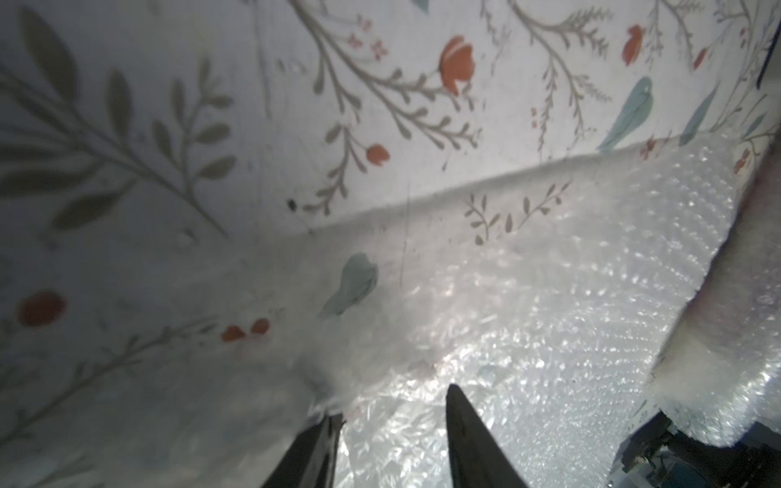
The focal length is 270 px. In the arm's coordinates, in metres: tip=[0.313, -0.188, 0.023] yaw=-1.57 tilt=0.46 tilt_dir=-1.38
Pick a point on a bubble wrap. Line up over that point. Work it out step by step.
Bubble wrap: at (714, 388)
Spot straight below the gripper: (381, 381)
Error right in the picture ≈ 0.297 m
Error up in the picture ≈ -0.114 m
Picture right, in the arm's axes = (cos(yaw), sin(yaw)) = (cos(-1.57), sin(-1.57)) = (0.001, -1.000)
Picture up, in the arm's axes = (-sin(yaw), cos(yaw)) = (1.000, 0.001)
Move = error right × picture right + error up × picture up = 0.297 × (0.001, -1.000) + (-0.114) × (1.000, 0.001) = (-0.114, -0.297) m
Target = tip + move = (0.313, -0.188) + (-0.114, -0.297) = (0.199, -0.485) m
Length of the move = √((-0.114)² + (-0.297)²) = 0.318 m
Lined up before moving (within 0.02 m)? 0.318 ≥ 0.02, so no
